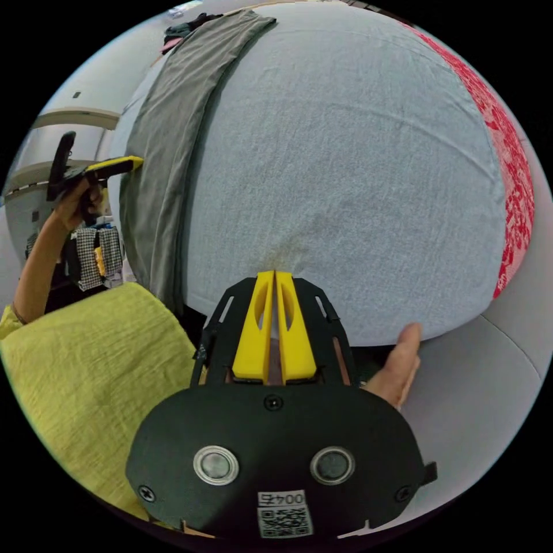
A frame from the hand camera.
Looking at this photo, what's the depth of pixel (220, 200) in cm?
26.1 cm
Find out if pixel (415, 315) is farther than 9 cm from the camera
yes
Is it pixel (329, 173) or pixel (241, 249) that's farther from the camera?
pixel (241, 249)
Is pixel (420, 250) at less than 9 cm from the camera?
no
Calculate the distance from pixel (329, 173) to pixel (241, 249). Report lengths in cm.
19.0 cm
